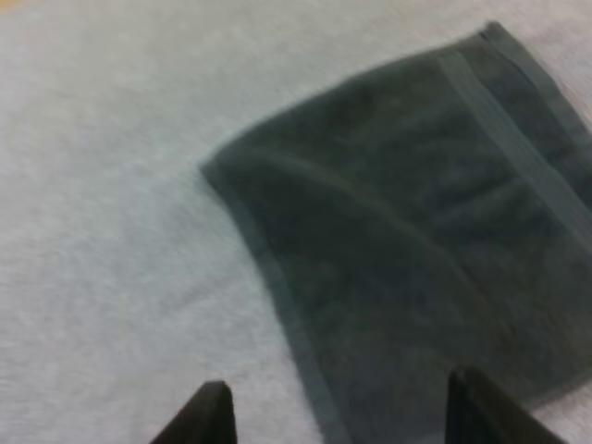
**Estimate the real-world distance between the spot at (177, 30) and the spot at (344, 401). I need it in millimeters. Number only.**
326

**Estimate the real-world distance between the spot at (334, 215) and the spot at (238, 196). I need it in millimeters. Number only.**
66

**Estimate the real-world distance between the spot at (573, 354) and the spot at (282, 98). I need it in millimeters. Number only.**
263

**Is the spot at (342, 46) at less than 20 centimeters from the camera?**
No.

